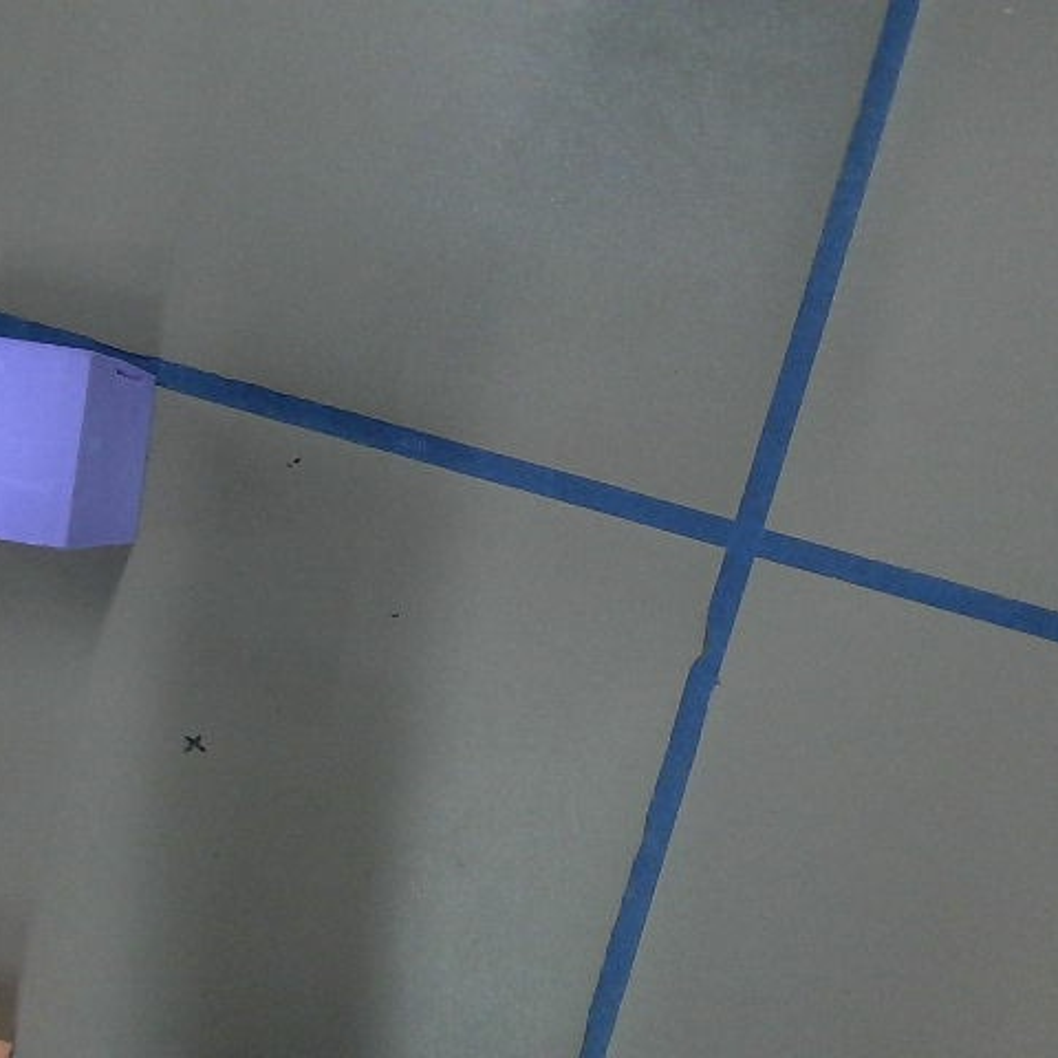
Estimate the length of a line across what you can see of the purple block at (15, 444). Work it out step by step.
Actual span ≈ 5.9 cm
Opposite edges: (1, 539), (31, 343)
Apparent span = √((31 - 1)² + (539 - 343)²) = 198 px
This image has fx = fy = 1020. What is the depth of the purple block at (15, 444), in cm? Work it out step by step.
Distance from the camera = focal length × actual span / apparent span = 1020 × 5.9 / 198 = 30.4 cm
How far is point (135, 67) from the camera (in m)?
0.357
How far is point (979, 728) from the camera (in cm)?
35.2
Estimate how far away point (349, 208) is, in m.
0.356
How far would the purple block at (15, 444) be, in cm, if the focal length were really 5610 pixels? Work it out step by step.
Distance from the camera = focal length × actual span / apparent span = 5610 × 5.9 / 198 = 167.2 cm
